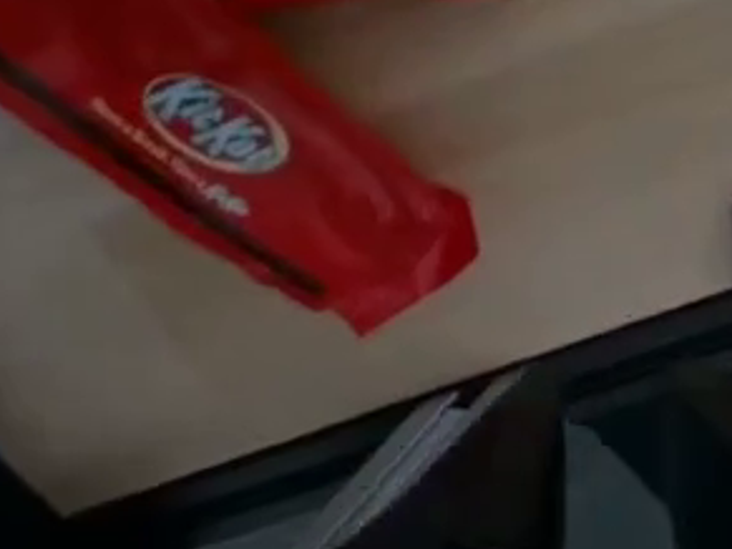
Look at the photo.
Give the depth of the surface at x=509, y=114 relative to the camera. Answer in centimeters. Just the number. 13.5
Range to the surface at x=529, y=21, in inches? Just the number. 5.0
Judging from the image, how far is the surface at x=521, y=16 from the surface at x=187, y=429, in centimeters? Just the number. 10.3
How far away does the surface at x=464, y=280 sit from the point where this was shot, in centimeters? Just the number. 15.3
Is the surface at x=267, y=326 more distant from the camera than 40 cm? No
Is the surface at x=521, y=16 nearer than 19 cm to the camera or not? Yes
